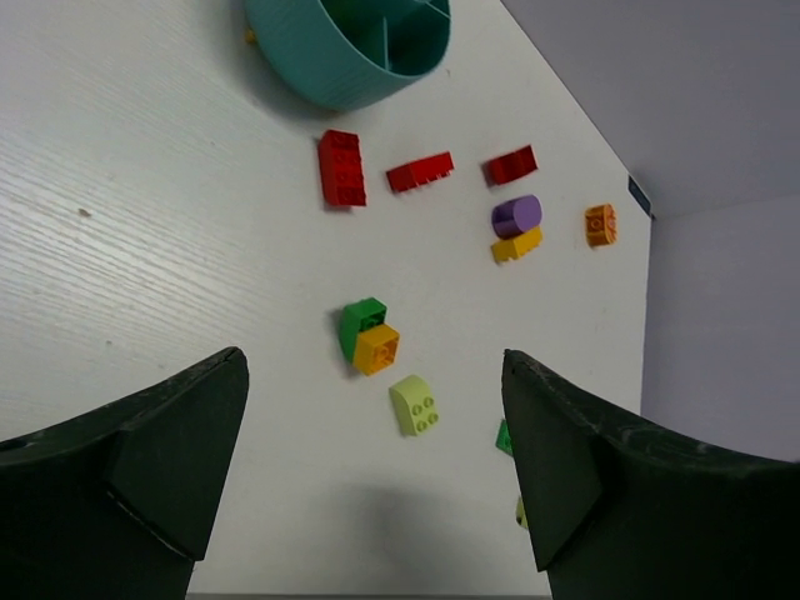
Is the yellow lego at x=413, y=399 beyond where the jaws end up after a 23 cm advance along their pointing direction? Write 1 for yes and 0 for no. 0
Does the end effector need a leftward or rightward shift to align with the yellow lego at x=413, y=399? right
